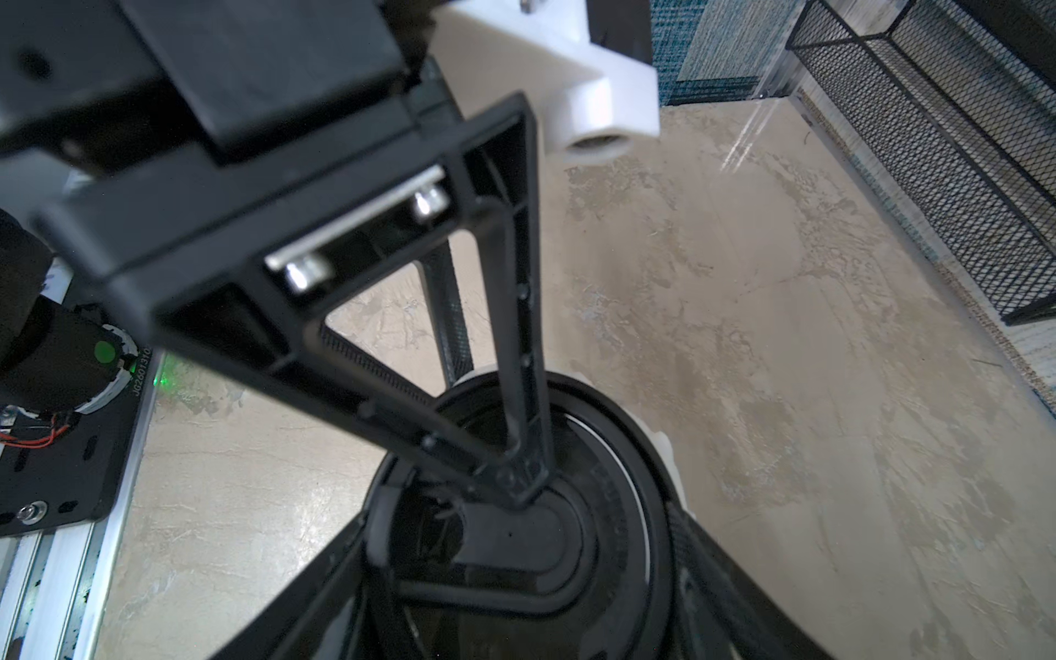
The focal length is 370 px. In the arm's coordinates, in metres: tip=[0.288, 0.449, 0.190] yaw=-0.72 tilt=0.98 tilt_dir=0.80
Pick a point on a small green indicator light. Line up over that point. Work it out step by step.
Small green indicator light: pixel (103, 351)
Spot straight below the gripper: (524, 538)
Error right in the picture: about -0.288 m
Error up in the picture: about 0.109 m
Picture right, in the arm's axes = (cos(yaw), sin(yaw)) = (cos(-0.72), sin(-0.72)) = (0.752, -0.659)
Picture up, in the arm's axes = (-sin(yaw), cos(yaw)) = (0.659, 0.752)
Move = error right * picture right + error up * picture up = -0.288 * (0.752, -0.659) + 0.109 * (0.659, 0.752) = (-0.145, 0.272) m
Goal = tip + move = (0.288, 0.449) + (-0.145, 0.272) = (0.143, 0.721) m
Length of the move = sqrt((-0.145)^2 + 0.272^2) = 0.308 m
Already lined up (within 0.02 m)? 0.308 >= 0.02, so no
